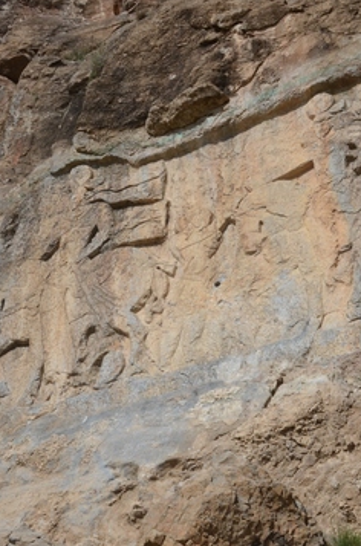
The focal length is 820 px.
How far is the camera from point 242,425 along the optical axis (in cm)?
759

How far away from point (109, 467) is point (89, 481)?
23 cm

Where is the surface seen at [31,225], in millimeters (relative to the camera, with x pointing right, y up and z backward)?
(-2033, 642, -11258)

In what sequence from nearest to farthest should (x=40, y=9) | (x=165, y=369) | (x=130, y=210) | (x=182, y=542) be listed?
(x=182, y=542) → (x=165, y=369) → (x=130, y=210) → (x=40, y=9)

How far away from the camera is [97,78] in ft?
41.6

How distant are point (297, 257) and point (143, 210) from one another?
92.9 inches

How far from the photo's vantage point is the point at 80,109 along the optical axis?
41.9 ft

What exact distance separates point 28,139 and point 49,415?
5336mm

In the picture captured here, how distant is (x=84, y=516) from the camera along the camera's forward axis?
7151 millimetres

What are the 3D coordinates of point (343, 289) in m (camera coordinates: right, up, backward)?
(1.73, -0.18, -8.73)

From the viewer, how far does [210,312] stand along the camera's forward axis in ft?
31.0

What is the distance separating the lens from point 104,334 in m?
9.84

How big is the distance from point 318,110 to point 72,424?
4770 mm

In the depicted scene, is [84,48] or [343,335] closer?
[343,335]

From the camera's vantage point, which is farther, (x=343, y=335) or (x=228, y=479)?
(x=343, y=335)

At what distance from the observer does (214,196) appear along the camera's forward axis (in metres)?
10.4

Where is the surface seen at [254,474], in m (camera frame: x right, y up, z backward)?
(0.57, -1.56, -6.27)

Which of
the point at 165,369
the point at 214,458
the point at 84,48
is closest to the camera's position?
the point at 214,458

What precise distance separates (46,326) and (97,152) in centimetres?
271

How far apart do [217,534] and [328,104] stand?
604cm

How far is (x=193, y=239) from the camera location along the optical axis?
10245 millimetres

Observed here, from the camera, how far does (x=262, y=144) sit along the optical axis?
10.4 m

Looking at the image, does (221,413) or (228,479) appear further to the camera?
(221,413)
